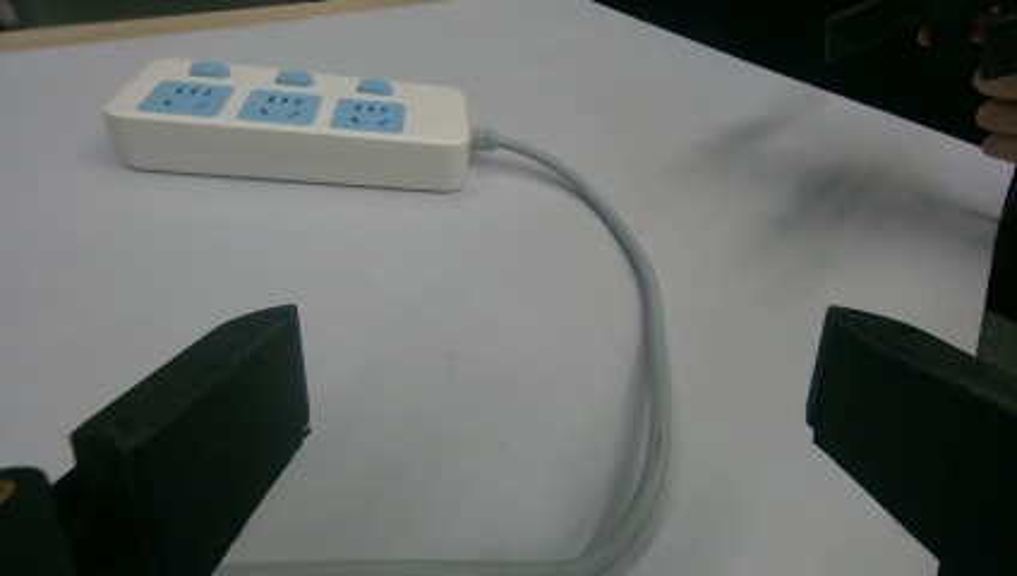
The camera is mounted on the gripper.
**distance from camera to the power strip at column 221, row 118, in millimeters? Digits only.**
238

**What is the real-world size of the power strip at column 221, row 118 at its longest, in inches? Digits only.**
6.5

